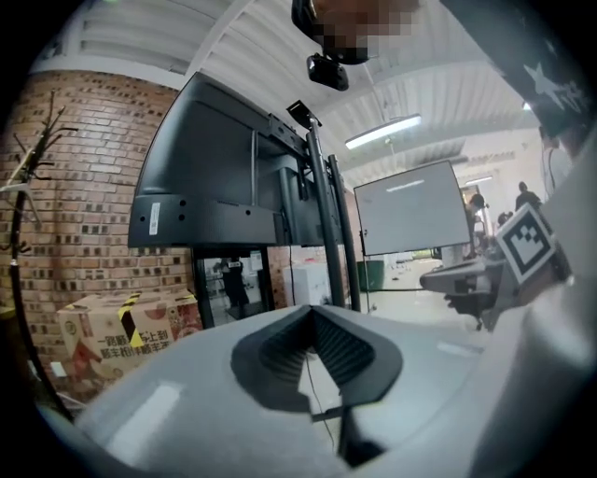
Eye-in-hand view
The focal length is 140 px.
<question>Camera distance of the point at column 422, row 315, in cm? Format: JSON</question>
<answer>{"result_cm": 124.2}</answer>
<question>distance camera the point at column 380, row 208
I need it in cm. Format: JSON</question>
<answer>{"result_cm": 148.1}</answer>
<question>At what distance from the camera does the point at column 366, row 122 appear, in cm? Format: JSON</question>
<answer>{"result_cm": 179.1}</answer>
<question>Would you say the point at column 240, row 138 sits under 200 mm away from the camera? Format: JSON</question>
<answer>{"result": false}</answer>
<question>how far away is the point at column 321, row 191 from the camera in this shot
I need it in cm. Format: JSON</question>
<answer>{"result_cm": 51.3}</answer>
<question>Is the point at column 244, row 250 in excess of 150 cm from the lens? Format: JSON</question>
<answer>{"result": false}</answer>
